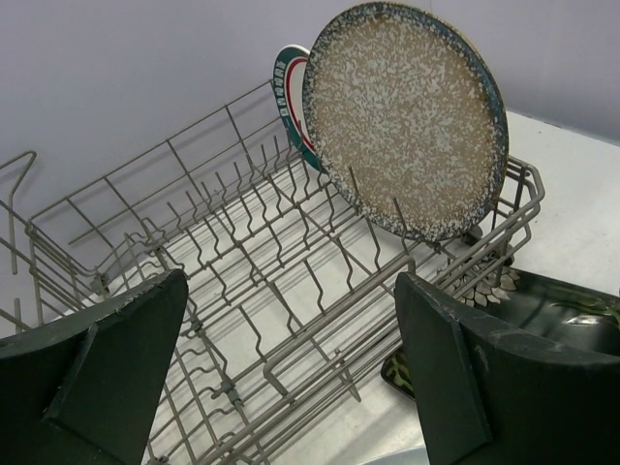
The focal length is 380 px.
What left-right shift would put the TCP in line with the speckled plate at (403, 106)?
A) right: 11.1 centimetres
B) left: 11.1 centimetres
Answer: A
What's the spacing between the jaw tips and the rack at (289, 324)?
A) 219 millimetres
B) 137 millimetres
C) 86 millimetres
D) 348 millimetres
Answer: D
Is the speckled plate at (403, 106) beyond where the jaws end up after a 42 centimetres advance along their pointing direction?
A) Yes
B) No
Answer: B
